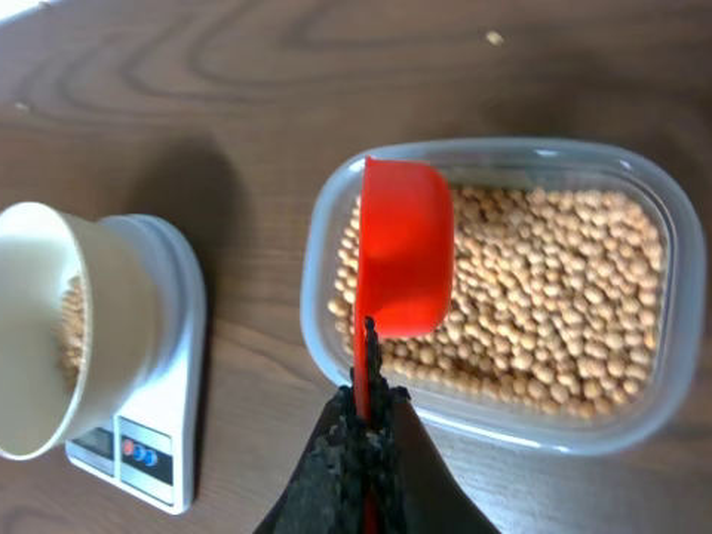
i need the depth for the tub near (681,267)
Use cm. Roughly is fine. 16cm
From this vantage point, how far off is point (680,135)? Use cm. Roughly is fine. 22cm
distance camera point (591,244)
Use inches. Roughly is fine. 8in
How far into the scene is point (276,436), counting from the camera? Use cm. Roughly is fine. 33cm
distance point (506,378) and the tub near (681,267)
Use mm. 81mm
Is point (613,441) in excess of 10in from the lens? no
